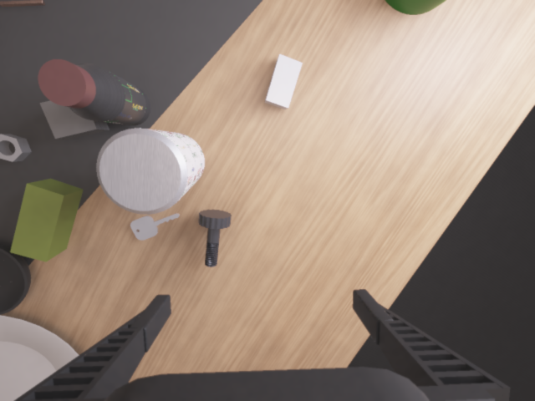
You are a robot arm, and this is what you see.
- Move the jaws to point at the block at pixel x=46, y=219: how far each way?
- 228 mm left, 24 mm up
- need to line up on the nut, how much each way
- 258 mm left, 100 mm up
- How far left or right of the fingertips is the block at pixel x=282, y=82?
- 25 mm right
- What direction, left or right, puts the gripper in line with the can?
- left
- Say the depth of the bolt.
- about 295 mm
